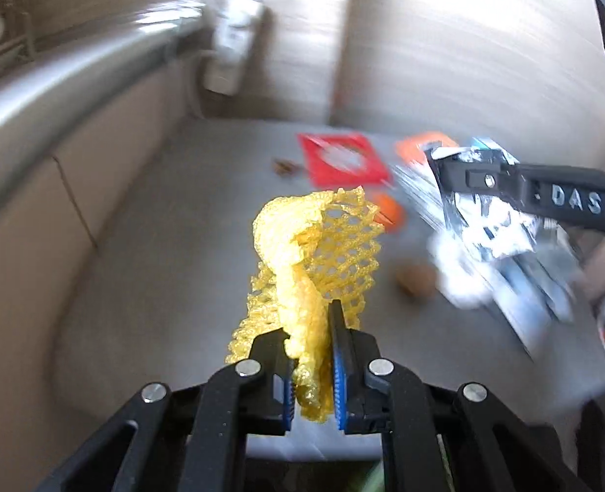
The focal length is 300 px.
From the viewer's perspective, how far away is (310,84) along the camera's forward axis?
0.445 m

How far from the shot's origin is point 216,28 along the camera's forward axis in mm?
359

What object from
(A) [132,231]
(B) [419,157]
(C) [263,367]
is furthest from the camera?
(B) [419,157]

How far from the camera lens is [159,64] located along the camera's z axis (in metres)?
0.298

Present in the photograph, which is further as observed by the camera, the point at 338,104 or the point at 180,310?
the point at 338,104

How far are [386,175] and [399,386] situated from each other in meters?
0.297

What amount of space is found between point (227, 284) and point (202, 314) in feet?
0.102

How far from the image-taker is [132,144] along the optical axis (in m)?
0.285

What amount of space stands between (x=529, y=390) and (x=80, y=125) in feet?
1.447

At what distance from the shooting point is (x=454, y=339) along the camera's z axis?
20.8cm

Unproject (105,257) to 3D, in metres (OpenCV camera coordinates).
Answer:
(-0.176, 0.011, 0.230)

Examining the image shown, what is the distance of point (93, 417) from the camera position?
0.479 feet

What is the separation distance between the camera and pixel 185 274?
0.752 feet

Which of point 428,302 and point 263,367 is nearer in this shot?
point 263,367

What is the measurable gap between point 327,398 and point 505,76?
0.567m

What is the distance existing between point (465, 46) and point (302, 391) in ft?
1.720

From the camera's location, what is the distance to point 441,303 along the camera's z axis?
0.229 m

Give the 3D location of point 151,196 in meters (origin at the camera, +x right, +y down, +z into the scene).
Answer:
(-0.159, -0.051, 0.286)

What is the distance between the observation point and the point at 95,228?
24.0cm

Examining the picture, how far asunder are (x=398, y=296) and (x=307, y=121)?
1.230 feet

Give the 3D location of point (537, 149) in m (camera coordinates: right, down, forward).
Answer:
(0.484, -0.199, 0.464)

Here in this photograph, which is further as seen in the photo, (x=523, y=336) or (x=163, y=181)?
(x=163, y=181)

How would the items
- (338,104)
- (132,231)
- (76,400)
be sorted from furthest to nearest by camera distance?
(338,104), (132,231), (76,400)
